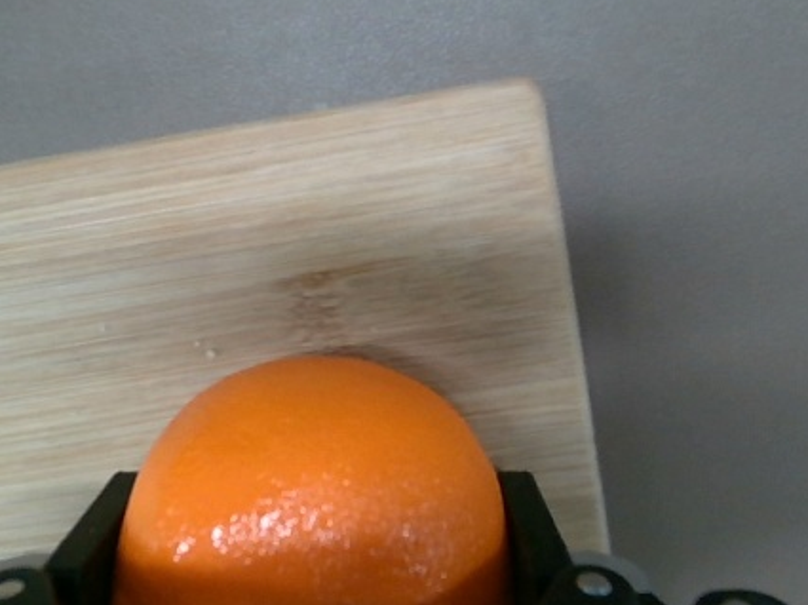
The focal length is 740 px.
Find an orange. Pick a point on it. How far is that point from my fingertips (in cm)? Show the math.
Where the fingertips would meet: at (322, 500), depth ≈ 16.4 cm
Orange: at (314, 522), depth ≈ 11.6 cm
Ahead = object depth - fingertip depth = 11.6 - 16.4 = -4.8 cm
Right of the fingertips ≈ 0.2 cm
Down from the fingertips ≈ -1.5 cm
Distance = √(ahead² + right² + down²) = √((-4.8)² + 0.2² + (-1.5)²) = 5.0 cm
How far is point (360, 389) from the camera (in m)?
0.135
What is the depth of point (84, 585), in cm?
12.3
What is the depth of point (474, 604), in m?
0.119
